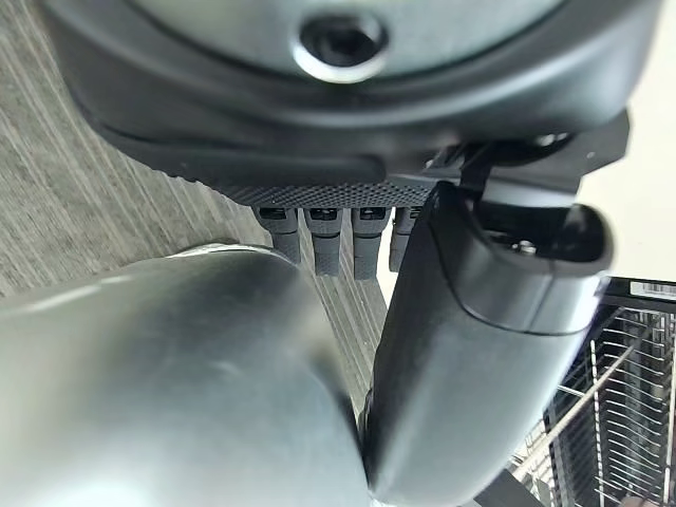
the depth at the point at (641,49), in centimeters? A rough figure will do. about 4 cm
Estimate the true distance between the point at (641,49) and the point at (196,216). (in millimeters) about 648 mm
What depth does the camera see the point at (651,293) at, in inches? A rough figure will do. about 14 in
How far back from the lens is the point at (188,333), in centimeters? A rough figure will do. about 7 cm
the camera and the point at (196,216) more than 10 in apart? yes
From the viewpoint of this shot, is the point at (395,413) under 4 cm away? no
